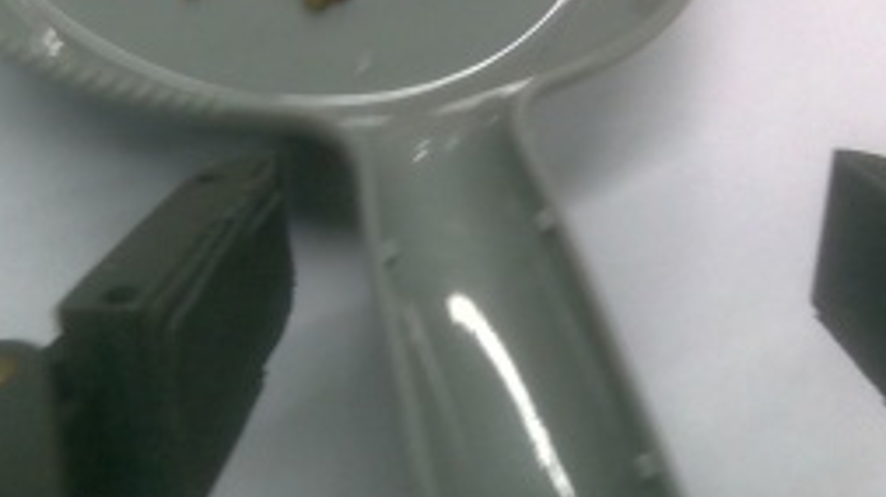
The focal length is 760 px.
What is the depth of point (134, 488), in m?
0.066
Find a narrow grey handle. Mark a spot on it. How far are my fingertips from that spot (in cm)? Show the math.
Where the fingertips would meet: pixel (549, 194), depth ≈ 11.2 cm
Narrow grey handle: pixel (460, 309), depth ≈ 12.9 cm
Ahead = object depth - fingertip depth = 12.9 - 11.2 = 1.7 cm
Right of the fingertips ≈ -1.3 cm
Down from the fingertips ≈ 2.1 cm
Straight-line distance = √(ahead² + right² + down²) = √(1.7² + (-1.3)² + 2.1²) = 3.0 cm
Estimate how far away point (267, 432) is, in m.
0.117
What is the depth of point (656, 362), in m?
0.136
